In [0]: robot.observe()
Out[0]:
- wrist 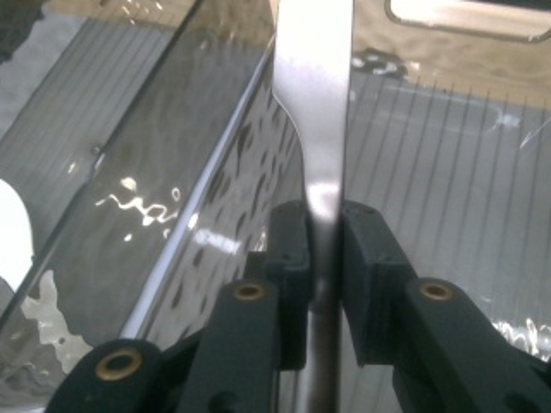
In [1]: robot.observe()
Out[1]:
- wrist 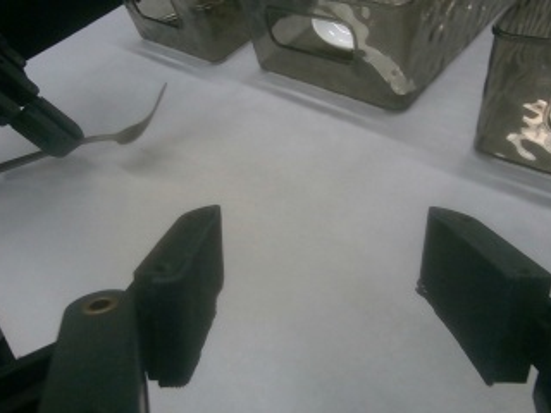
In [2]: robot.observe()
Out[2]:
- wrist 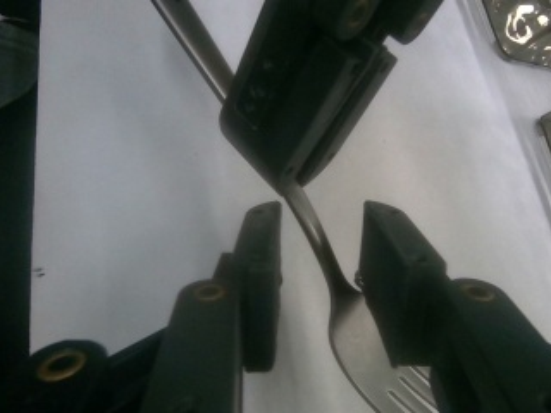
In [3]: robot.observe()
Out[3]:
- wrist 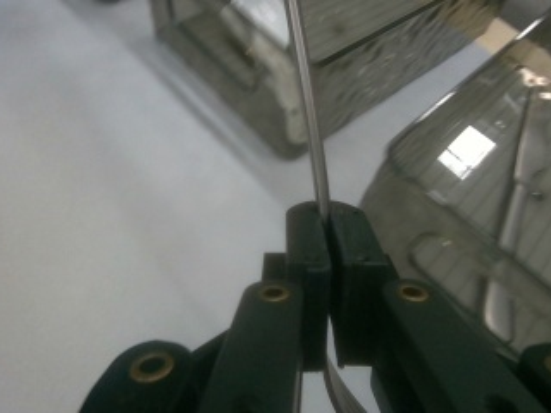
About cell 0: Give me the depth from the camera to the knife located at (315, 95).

Approx. 0.094 metres.

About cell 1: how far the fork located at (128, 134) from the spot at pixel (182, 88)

Approx. 0.078 metres.

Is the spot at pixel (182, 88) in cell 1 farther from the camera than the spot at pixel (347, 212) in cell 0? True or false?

True.

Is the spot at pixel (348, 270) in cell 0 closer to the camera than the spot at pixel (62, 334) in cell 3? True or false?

True.

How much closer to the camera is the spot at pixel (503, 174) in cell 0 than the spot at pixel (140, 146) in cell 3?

0.034 metres.

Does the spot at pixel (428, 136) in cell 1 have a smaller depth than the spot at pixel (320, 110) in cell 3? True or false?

False.

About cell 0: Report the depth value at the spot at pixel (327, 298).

Approx. 0.091 metres.

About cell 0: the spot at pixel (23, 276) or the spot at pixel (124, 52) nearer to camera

The spot at pixel (23, 276).

